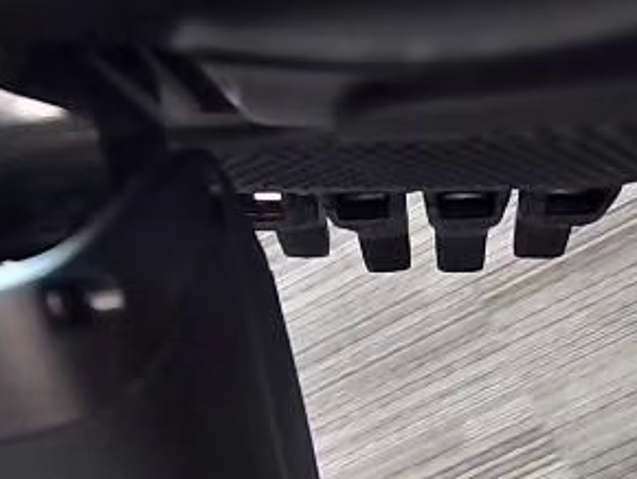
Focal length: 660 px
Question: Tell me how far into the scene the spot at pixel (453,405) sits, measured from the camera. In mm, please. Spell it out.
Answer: Five hundred eighty-three millimetres

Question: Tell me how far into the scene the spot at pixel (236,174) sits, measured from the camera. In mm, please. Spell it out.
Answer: Seventy-four millimetres

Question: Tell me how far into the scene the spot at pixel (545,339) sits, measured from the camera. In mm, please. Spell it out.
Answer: Five hundred sixty-eight millimetres

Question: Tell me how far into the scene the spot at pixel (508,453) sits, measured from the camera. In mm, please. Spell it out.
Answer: Five hundred fifty-three millimetres

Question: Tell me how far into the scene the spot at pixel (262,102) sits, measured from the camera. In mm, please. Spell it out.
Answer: Fifty-eight millimetres

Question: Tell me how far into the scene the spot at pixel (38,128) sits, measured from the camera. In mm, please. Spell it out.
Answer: Fifty millimetres

